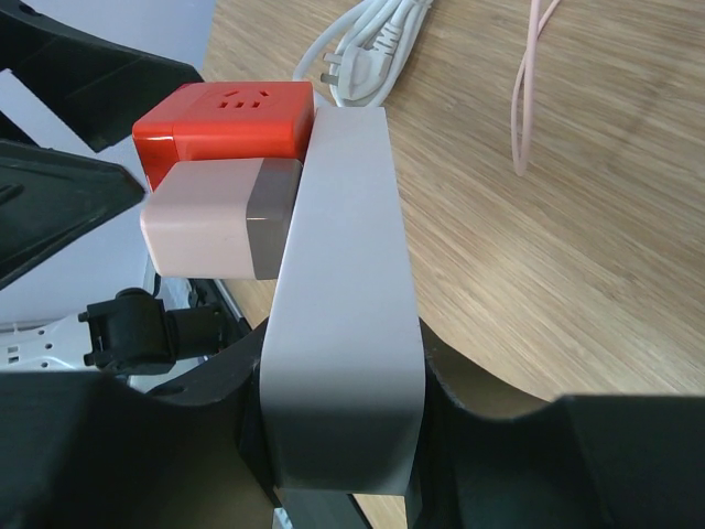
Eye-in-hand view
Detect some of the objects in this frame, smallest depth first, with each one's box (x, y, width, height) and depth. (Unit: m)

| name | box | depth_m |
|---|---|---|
| red power socket cube | [132, 82, 182, 109] | 0.153 |
| pink cable | [510, 0, 51, 176] | 0.225 |
| white power cord | [293, 0, 140, 107] | 0.286 |

